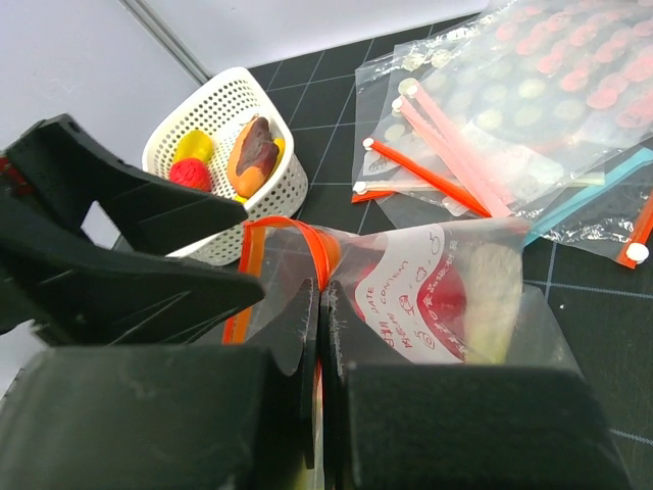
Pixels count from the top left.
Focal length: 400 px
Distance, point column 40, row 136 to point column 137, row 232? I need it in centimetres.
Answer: 7.2
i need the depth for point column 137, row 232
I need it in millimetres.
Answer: 249
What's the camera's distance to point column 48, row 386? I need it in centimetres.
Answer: 3.2
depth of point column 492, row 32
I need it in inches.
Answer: 20.4
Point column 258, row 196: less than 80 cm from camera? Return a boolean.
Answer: True
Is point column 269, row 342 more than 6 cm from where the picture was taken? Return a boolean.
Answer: True
